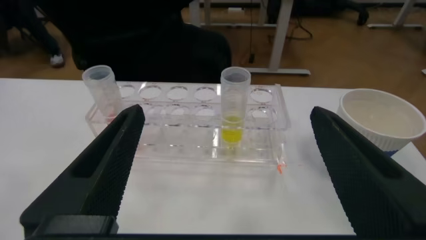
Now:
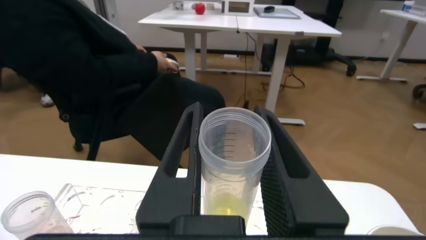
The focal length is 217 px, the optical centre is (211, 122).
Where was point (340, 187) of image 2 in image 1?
[332, 91]
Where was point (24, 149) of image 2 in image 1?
hidden
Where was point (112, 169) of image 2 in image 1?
hidden
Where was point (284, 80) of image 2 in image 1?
[291, 32]
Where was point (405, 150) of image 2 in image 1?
[409, 95]
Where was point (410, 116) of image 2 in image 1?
[420, 63]
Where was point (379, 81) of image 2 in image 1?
[391, 29]
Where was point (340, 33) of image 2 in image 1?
out of view
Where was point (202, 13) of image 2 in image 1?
out of view
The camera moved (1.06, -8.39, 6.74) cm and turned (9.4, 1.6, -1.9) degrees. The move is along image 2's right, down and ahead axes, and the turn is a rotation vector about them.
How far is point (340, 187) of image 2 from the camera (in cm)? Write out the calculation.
In image 1: (332, 91)
Lens distortion: small
Corrected for the turn = (332, 91) rotated by (-9.4, -1.6, 1.9) degrees = (324, 131)
Disparity in y = 131 − 187 = -56 px
Pixels from centre = 131 − 122 = 9 px
Depth = (focal length × move down − pixels from centre × move ahead) / disparity = (217 × (-8.39) − 9 × 6.74) / (-56) = (-1820.63 − 60.66) / (-56) = -1881.29 / (-56) = 33.6 cm
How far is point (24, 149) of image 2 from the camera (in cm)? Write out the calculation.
In image 1: hidden, so can't triangulate
Estimated depth ≈ 138.4 cm
